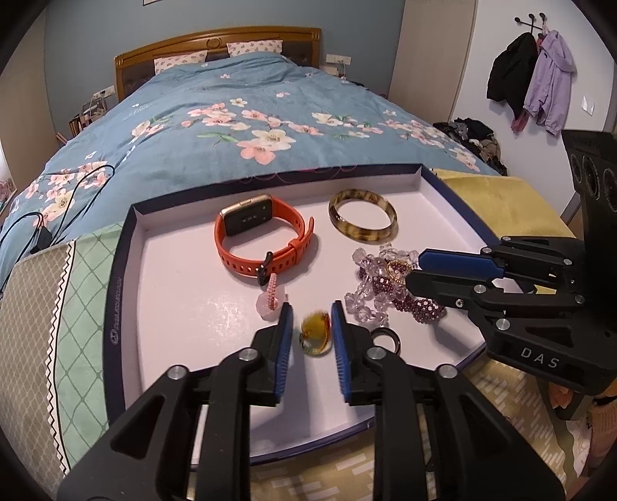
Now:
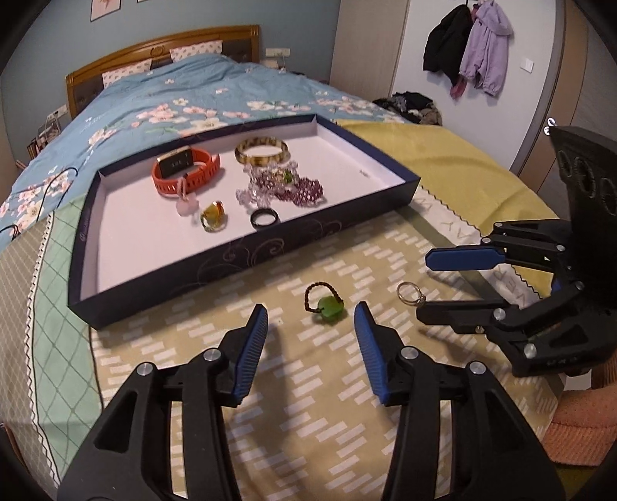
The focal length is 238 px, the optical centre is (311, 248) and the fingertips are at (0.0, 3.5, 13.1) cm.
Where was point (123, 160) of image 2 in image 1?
[169, 197]
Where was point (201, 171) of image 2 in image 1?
[291, 249]
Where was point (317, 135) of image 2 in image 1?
[419, 191]
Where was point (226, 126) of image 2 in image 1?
[313, 164]
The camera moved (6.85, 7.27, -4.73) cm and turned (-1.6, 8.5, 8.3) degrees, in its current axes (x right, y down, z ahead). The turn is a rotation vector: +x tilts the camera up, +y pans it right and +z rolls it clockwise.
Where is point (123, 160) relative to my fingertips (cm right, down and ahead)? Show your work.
Same point in image 1: (169, 197)
Lens distortion: too large to triangulate
Depth by eye ≈ 19.3 cm
Right of the camera ≈ -21.4 cm
Down from the camera ≈ -9.9 cm
Offset = (right, down, depth) − fingertips = (-21.4, -9.9, 19.3) − (0.0, 3.5, 13.1) = (-21.4, -13.4, 6.2) cm
Between the fingers? no
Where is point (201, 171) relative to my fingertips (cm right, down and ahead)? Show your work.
Same point in image 1: (291, 249)
Lens distortion: too large to triangulate
Depth by eye ≈ 19.6 cm
Right of the camera ≈ -10.2 cm
Down from the camera ≈ -7.1 cm
Offset = (right, down, depth) − fingertips = (-10.2, -7.1, 19.6) − (0.0, 3.5, 13.1) = (-10.2, -10.6, 6.5) cm
Between the fingers? no
